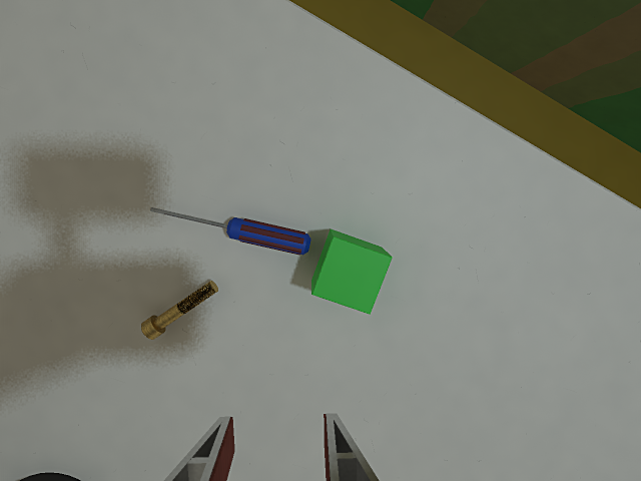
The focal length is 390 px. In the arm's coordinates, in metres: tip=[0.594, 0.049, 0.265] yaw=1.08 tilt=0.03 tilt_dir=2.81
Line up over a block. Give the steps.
Block: at (350, 272)
Spot straight below the gripper: (300, 271)
Gap right in the picture: about 0.034 m
Gap up in the picture: about 0.009 m
Picture right, in the arm's axes = (cos(yaw), sin(yaw)) = (cos(1.08), sin(1.08)) = (0.471, 0.882)
Picture up, in the arm's axes = (-sin(yaw), cos(yaw)) = (-0.882, 0.471)
Move = gap right * picture right + gap up * picture up = 0.034 * (0.471, 0.882) + 0.009 * (-0.882, 0.471) = (0.008, 0.034) m
Target = tip + move = (0.594, 0.049) + (0.008, 0.034) = (0.602, 0.083) m
Length of the move = sqrt(0.008^2 + 0.034^2) = 0.035 m
Lined up before the move (within 0.02 m)? 0.035 >= 0.02, so no
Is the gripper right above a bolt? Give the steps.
Bolt: at (176, 311)
Spot straight below the gripper: (300, 271)
Gap right in the picture: about -0.091 m
Gap up in the picture: about -0.025 m
Picture right, in the arm's axes = (cos(yaw), sin(yaw)) = (cos(1.08), sin(1.08)) = (0.471, 0.882)
Picture up, in the arm's axes = (-sin(yaw), cos(yaw)) = (-0.882, 0.471)
Move = gap right * picture right + gap up * picture up = -0.091 * (0.471, 0.882) + (-0.025) * (-0.882, 0.471) = (-0.021, -0.092) m
Target = tip + move = (0.594, 0.049) + (-0.021, -0.092) = (0.573, -0.043) m
Length of the move = sqrt((-0.021)^2 + (-0.092)^2) = 0.094 m
Lined up (within 0.02 m)? 0.094 >= 0.02, so no
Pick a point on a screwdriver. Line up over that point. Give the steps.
Screwdriver: at (256, 232)
Spot straight below the gripper: (300, 271)
Gap right in the picture: about -0.029 m
Gap up in the picture: about 0.032 m
Picture right, in the arm's axes = (cos(yaw), sin(yaw)) = (cos(1.08), sin(1.08)) = (0.471, 0.882)
Picture up, in the arm's axes = (-sin(yaw), cos(yaw)) = (-0.882, 0.471)
Move = gap right * picture right + gap up * picture up = -0.029 * (0.471, 0.882) + 0.032 * (-0.882, 0.471) = (-0.042, -0.011) m
Target = tip + move = (0.594, 0.049) + (-0.042, -0.011) = (0.552, 0.038) m
Length of the move = sqrt((-0.042)^2 + (-0.011)^2) = 0.043 m
Lined up before the move (within 0.02 m)? 0.043 >= 0.02, so no
